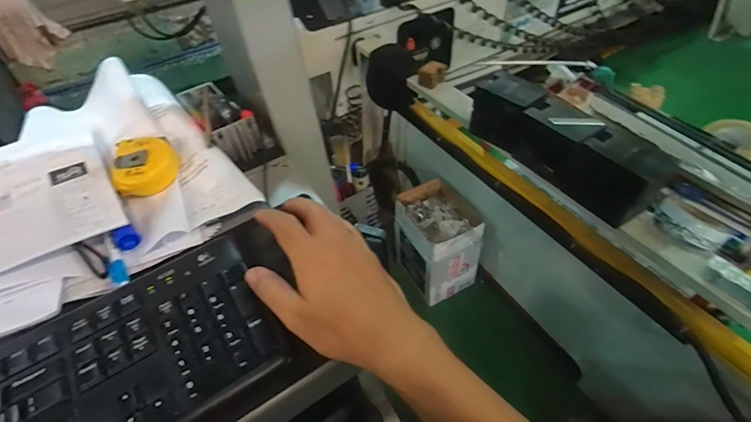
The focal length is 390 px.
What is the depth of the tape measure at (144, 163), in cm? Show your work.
Opposite edges: (110, 168), (179, 168)
Actual span ≈ 7.8 cm
Span in pixels = 179 - 110 = 69 px
Distance from the camera = focal length × actual span / span in pixels = 390 × 7.8 / 69 = 44.1 cm
